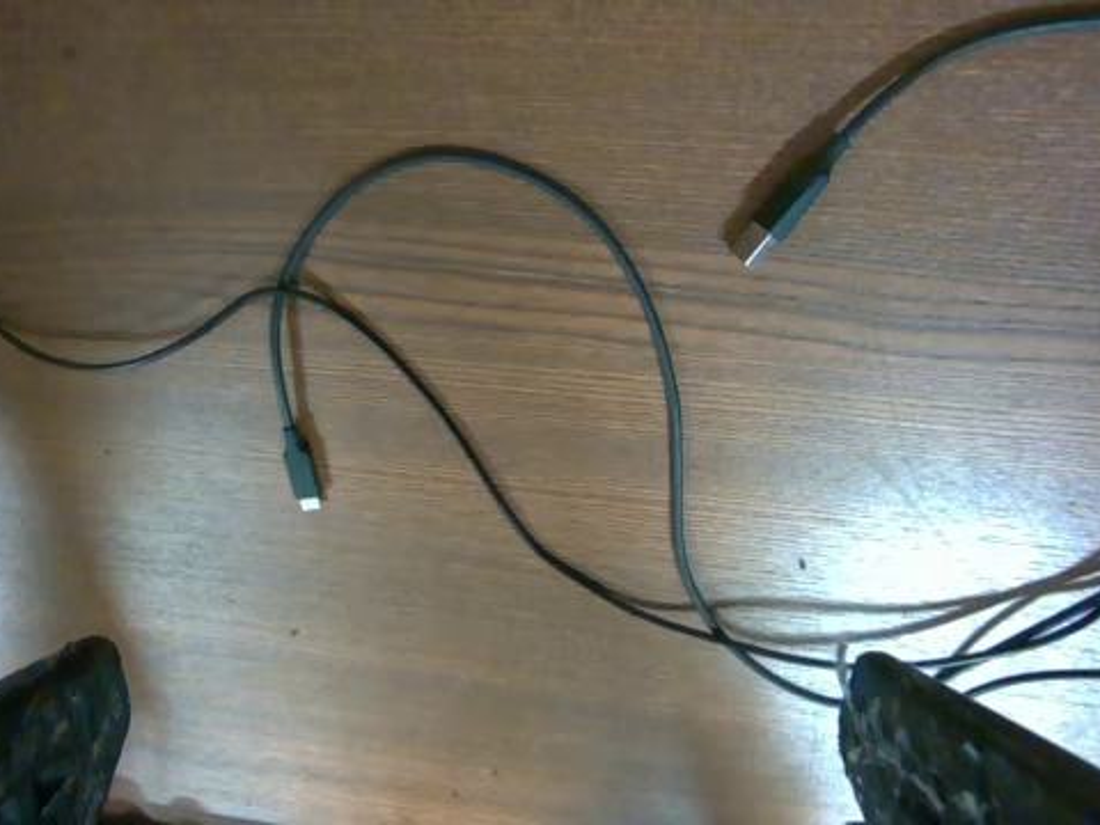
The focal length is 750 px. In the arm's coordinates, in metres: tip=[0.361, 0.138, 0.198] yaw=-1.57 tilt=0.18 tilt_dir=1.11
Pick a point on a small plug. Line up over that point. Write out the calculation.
Small plug: at (301, 468)
Where the gripper would land: (580, 321)
Offset right in the image ~ -0.117 m
Offset up in the image ~ -0.070 m
Image right, in the arm's axes = (cos(yaw), sin(yaw)) = (cos(-1.57), sin(-1.57)) = (0.001, -1.000)
Image up, in the arm's axes = (-sin(yaw), cos(yaw)) = (1.000, 0.001)
Move = offset right * image right + offset up * image up = -0.117 * (0.001, -1.000) + (-0.070) * (1.000, 0.001) = (-0.070, 0.117) m
Target = tip + move = (0.361, 0.138) + (-0.070, 0.117) = (0.291, 0.255) m
Distance to move = sqrt((-0.070)**2 + 0.117**2) = 0.136 m
Already lined up (within 0.02 m)? 0.136 >= 0.02, so no
